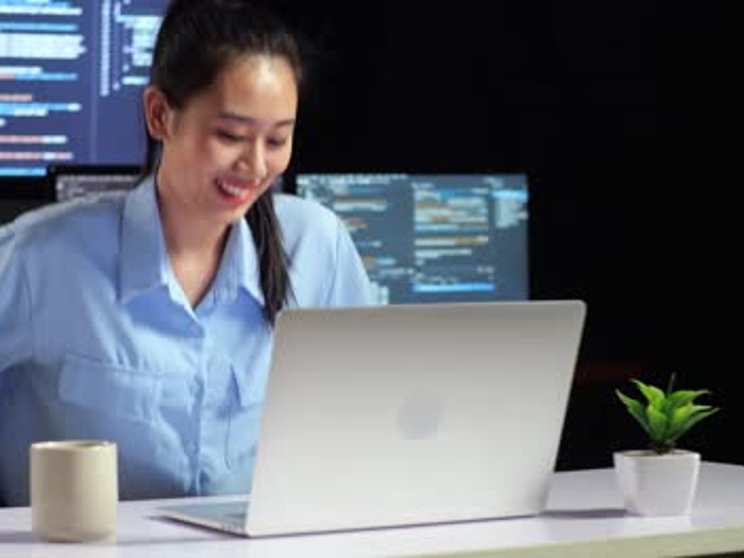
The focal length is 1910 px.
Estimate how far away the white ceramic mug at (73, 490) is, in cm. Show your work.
Edges: (73, 440), (73, 542)
Real size ≈ 11.5 cm
Size in pixels = 542 − 440 = 102 px
Depth = focal length × real size ÷ size in pixels = 1910 × 11.5 ÷ 102 = 215.3 cm
